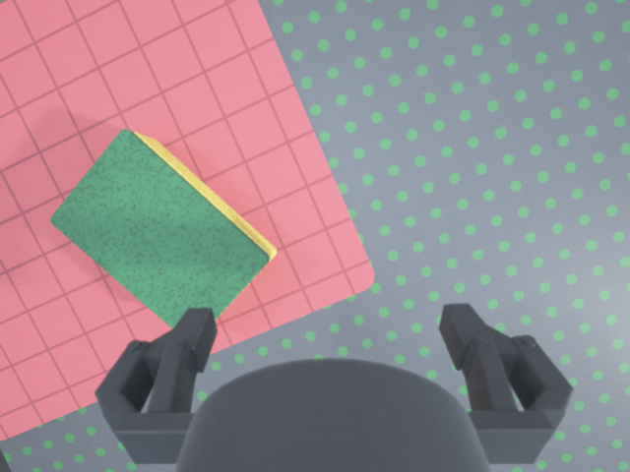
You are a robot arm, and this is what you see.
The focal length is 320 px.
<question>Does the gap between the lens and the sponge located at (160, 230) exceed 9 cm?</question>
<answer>Yep.</answer>
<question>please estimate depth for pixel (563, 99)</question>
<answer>19.2 cm.</answer>
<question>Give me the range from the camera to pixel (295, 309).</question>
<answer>20.9 cm.</answer>
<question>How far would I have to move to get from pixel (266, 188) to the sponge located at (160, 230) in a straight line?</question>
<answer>6.6 cm.</answer>
